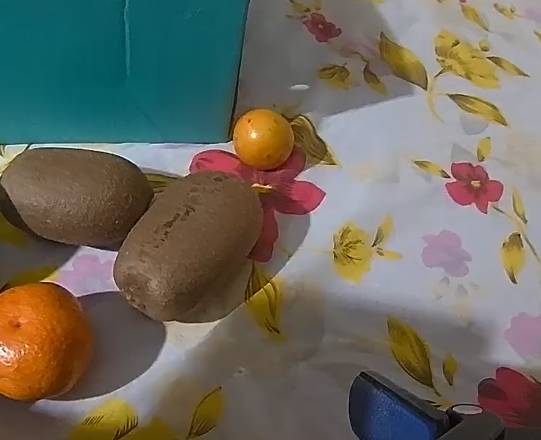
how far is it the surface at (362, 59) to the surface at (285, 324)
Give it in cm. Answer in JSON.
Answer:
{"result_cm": 20.4}
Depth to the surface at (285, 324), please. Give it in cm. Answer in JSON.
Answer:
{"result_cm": 22.9}
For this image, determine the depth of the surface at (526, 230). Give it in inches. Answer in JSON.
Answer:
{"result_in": 11.7}
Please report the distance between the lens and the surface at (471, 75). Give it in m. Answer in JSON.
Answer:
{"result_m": 0.377}
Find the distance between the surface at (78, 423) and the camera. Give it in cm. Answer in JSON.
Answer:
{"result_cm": 18.4}
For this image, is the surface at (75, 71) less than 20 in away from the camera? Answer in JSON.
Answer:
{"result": true}
